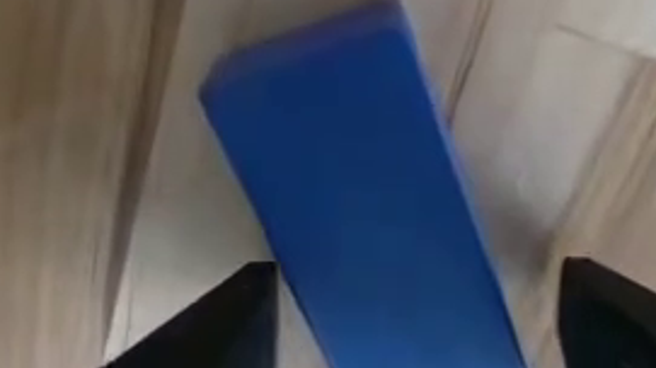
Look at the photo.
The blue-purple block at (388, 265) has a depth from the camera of 0.101 m.
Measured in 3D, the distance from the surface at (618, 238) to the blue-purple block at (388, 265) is 0.036 m.
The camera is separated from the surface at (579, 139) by 0.105 m.
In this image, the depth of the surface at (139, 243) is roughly 0.114 m.
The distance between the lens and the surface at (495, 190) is 0.109 m.
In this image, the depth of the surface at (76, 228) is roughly 0.114 m.
